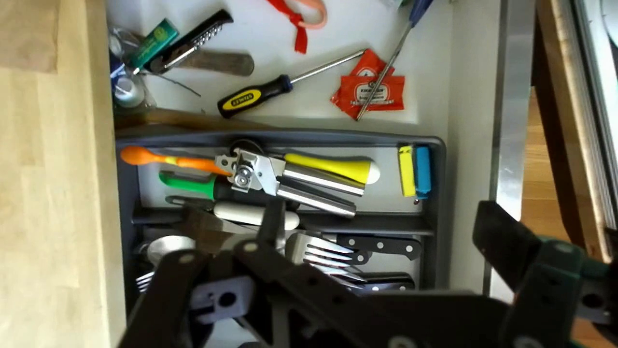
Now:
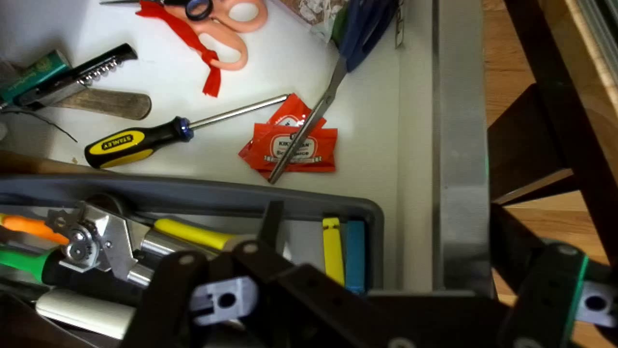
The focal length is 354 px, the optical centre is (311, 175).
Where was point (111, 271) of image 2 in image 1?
[262, 190]
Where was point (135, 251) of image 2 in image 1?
[277, 177]
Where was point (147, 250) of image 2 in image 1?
[283, 177]
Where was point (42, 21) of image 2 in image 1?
out of view
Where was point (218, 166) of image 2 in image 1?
[314, 111]
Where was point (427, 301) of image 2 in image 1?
on the gripper
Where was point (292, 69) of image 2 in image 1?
[365, 25]
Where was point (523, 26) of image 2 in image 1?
out of view
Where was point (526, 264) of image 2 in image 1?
on the gripper
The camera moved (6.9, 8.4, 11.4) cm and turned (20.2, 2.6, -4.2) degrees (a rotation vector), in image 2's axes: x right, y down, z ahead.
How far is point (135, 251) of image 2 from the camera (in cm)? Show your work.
In image 1: (277, 177)
Lens distortion: small
Corrected for the turn = (277, 177) rotated by (-20.2, -2.6, 4.2) degrees = (253, 304)
Shift in x = 253 − 135 = 118 px
Pixels from centre = 253 − 311 = -58 px
Depth = (focal length × move right − pixels from centre × move ahead) / shift = (354 × 6.9 − (-58) × 11.4) / 118 = (2442.6 − (-661.2)) / 118 = 3103.8 / 118 = 26.3 cm
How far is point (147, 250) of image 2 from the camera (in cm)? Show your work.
In image 1: (283, 177)
Lens distortion: small
Corrected for the turn = (283, 177) rotated by (-20.2, -2.6, 4.2) degrees = (259, 305)
Shift in x = 259 − 147 = 112 px
Pixels from centre = 259 − 311 = -52 px
Depth = (focal length × move right − pixels from centre × move ahead) / shift = (354 × 6.9 − (-52) × 11.4) / 112 = (2442.6 − (-592.8)) / 112 = 3035.4 / 112 = 27.1 cm
